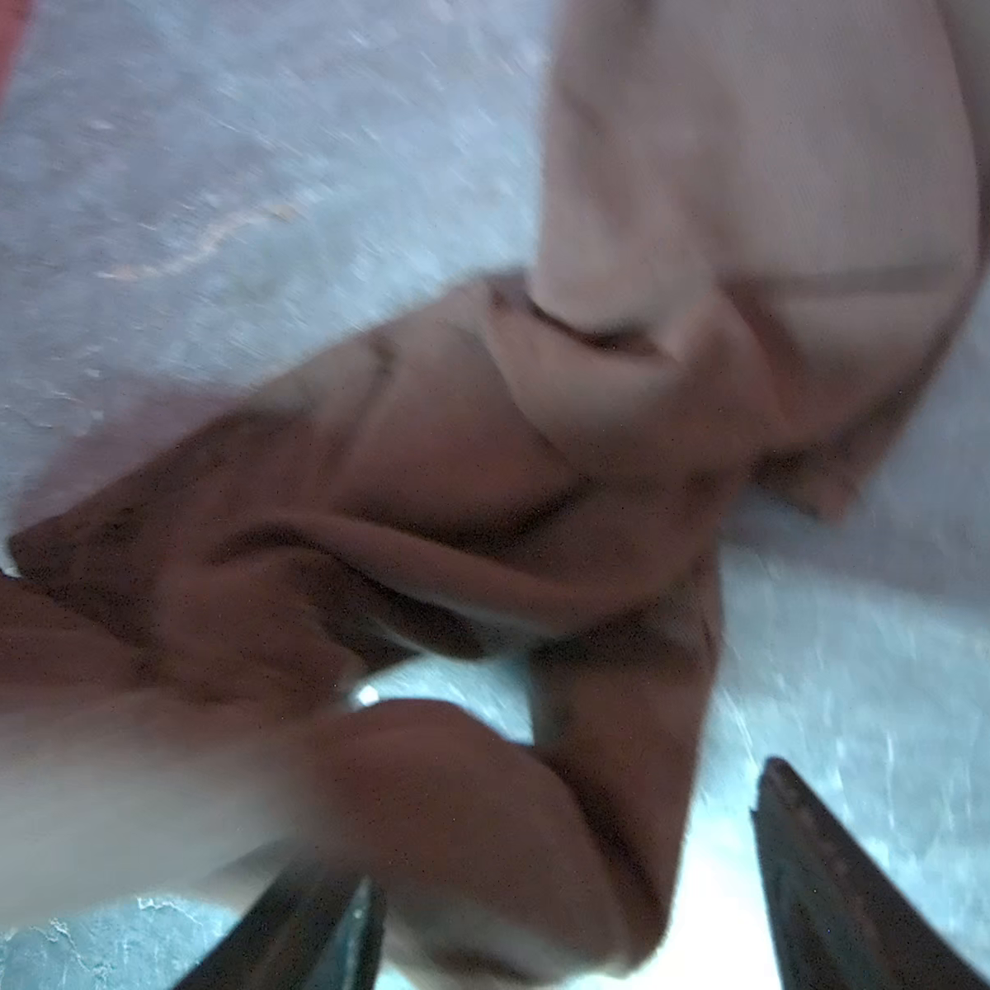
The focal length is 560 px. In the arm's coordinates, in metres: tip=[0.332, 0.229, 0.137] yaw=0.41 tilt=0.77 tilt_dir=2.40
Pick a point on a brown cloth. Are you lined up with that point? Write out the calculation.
Brown cloth: at (785, 283)
Going straight down, the gripper lands at: (676, 704)
Error right in the picture ≈ 0.046 m
Error up in the picture ≈ 0.136 m
Picture right, in the arm's axes = (cos(yaw), sin(yaw)) = (cos(0.41), sin(0.41)) = (0.917, 0.399)
Picture up, in the arm's axes = (-sin(yaw), cos(yaw)) = (-0.399, 0.917)
Move = error right * picture right + error up * picture up = 0.046 * (0.917, 0.399) + 0.136 * (-0.399, 0.917) = (-0.012, 0.143) m
Goal = tip + move = (0.332, 0.229) + (-0.012, 0.143) = (0.320, 0.372) m
Distance to move = sqrt((-0.012)^2 + 0.143^2) = 0.144 m
Lined up (within 0.02 m)? 0.144 >= 0.02, so no
